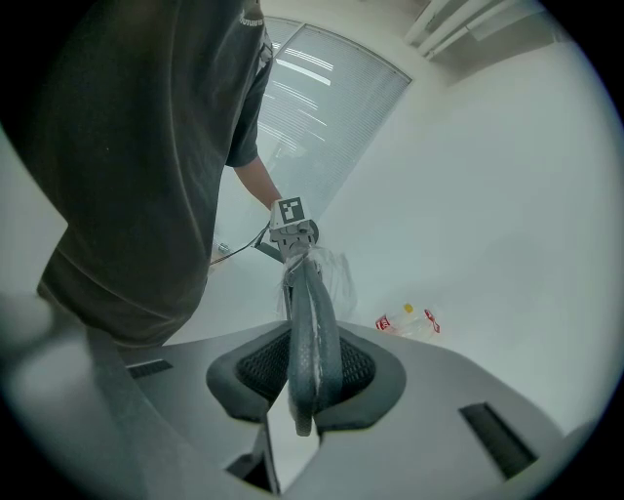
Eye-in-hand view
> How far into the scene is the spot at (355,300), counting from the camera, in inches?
26.3 inches
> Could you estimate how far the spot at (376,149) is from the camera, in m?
0.977 meters
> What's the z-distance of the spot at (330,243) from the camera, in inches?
44.9 inches
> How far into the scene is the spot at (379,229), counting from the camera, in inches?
29.0 inches
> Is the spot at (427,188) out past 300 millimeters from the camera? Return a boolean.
true
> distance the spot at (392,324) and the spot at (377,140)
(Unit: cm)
126.6 centimeters
